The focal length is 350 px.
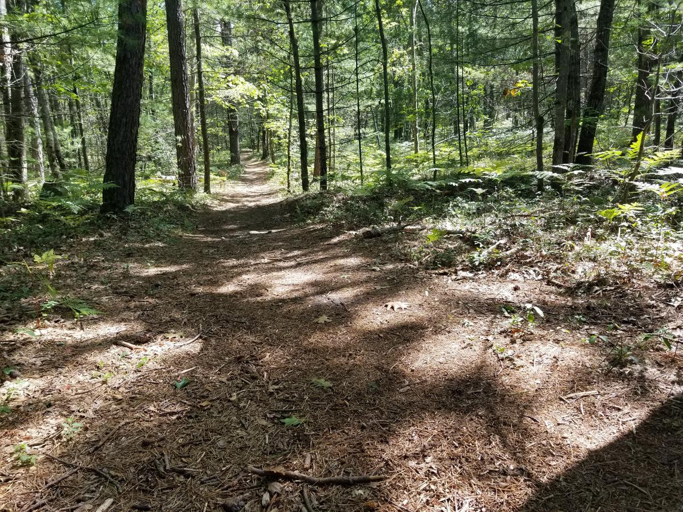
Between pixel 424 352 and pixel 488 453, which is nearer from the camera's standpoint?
pixel 488 453

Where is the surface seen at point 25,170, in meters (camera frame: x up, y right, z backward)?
(2.51, -9.24, -10.28)

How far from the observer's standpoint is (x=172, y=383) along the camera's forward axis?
2889 mm

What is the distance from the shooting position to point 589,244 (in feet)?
15.8

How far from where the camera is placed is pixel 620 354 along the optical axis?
2.77 metres

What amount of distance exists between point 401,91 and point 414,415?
1980 cm

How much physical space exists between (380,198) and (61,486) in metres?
9.66

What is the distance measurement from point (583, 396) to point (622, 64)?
18864 mm

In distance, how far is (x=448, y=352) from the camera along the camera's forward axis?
3211mm

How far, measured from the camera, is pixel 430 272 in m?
5.29

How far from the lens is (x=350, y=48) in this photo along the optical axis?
15.8m

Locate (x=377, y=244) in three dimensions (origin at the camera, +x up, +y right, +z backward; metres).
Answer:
(0.23, 0.72, -6.99)

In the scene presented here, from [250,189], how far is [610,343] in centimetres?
1829

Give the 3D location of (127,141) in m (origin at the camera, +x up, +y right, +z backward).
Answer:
(2.57, -4.82, -7.89)

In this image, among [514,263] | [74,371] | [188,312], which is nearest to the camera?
[74,371]

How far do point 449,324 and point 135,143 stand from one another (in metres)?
8.00

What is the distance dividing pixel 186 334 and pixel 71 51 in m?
5.57

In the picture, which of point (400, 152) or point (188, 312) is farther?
point (400, 152)

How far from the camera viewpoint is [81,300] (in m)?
4.19

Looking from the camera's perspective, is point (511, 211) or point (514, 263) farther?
point (511, 211)

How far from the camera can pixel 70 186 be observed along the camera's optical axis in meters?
7.17

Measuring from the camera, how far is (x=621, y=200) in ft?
21.4

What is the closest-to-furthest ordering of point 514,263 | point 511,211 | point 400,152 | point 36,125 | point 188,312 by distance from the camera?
point 188,312 → point 514,263 → point 511,211 → point 36,125 → point 400,152
